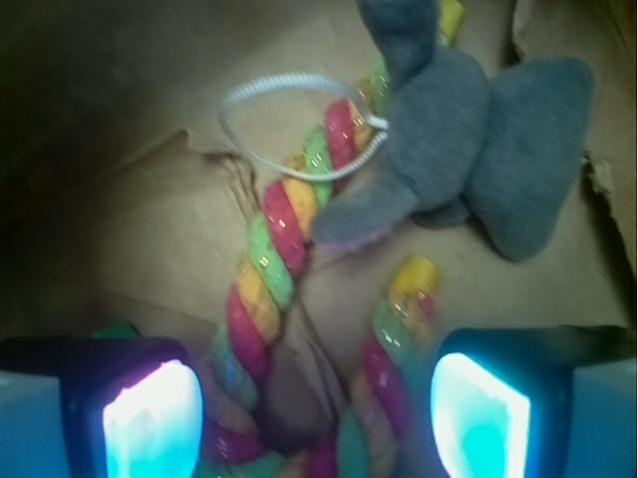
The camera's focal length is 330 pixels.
Q1. Of the two, the spot at [190, 70] and the spot at [479, 154], which is closest to the camera?
A1. The spot at [479, 154].

Q2. Tell me the distance from the viewpoint to the grey plush toy located at [449, 149].
A2. 84 millimetres.

Q3. Guess how far the spot at [350, 148] is from the lens.
A3. 102 millimetres.

Q4. I'd like the distance from the camera to the spot at [390, 56].
A4. 77 millimetres.

Q5. is the spot at [264, 436] further away than 65 millimetres from cam
A5. Yes.

